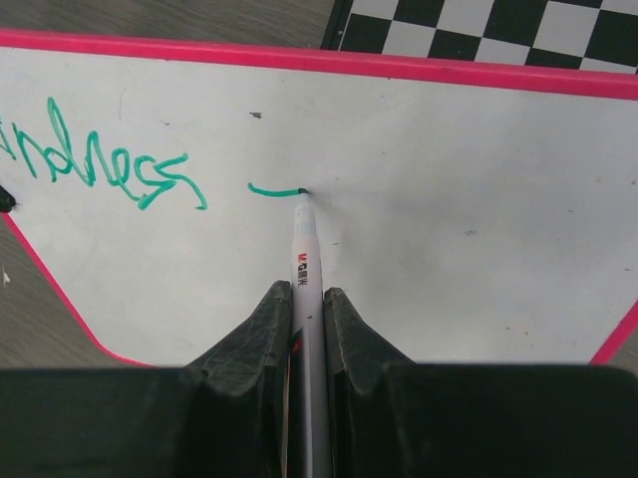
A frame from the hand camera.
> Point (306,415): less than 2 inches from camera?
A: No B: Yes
A
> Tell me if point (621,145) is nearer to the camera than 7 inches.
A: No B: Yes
B
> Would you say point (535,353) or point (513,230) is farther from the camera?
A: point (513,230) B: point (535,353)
B
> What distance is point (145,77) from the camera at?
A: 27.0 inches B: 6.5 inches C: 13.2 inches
B
